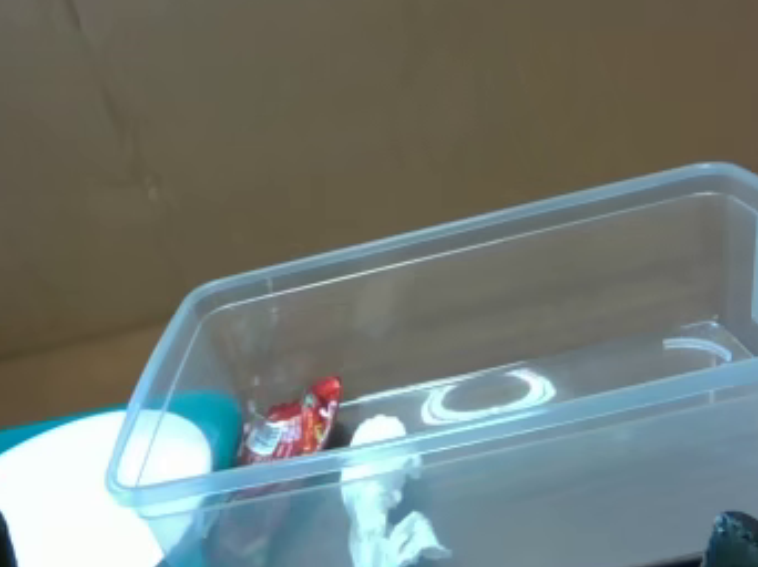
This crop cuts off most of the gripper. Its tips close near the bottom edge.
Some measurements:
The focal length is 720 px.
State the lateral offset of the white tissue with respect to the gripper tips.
Right by 1.3 centimetres

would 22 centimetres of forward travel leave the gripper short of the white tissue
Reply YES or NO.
NO

